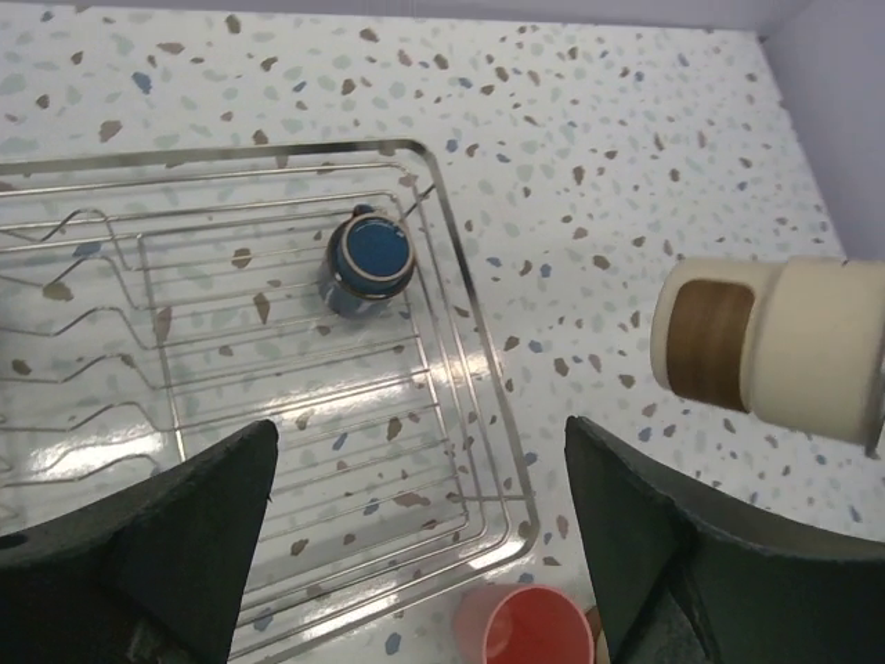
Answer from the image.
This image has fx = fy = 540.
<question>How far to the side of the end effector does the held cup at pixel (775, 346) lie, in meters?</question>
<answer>Probably 0.134 meters right.</answer>
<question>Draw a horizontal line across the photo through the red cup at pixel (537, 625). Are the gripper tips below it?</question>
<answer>No.</answer>
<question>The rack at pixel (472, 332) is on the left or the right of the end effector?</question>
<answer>Right!</answer>
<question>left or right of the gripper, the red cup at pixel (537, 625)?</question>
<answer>Pretty sure it's right.</answer>
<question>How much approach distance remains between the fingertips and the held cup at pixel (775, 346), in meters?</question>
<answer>Roughly 0.054 meters ahead of the tips.</answer>
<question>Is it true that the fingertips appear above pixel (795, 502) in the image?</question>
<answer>Yes.</answer>
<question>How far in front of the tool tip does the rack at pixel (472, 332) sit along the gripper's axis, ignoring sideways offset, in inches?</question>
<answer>10.1 inches forward.</answer>
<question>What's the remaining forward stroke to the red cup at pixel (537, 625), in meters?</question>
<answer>Approx. 0.024 meters.</answer>
